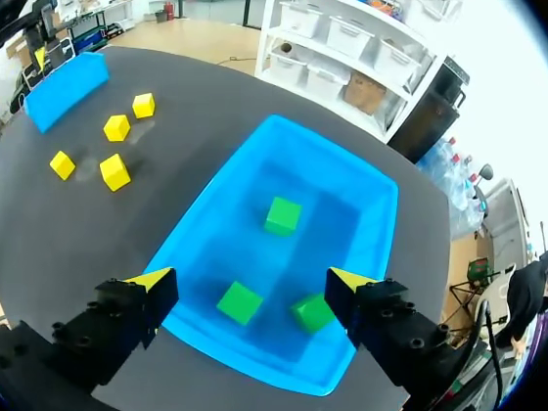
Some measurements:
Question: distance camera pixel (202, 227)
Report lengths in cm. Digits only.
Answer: 17.8

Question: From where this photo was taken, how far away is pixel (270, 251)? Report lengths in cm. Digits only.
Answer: 21.8

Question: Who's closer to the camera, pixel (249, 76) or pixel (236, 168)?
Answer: pixel (236, 168)

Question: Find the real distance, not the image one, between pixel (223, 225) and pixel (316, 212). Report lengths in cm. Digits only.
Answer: 11.1

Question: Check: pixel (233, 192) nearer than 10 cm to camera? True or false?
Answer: False

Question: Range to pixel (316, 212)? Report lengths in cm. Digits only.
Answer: 24.9

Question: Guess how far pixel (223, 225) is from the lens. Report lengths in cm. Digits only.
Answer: 21.9

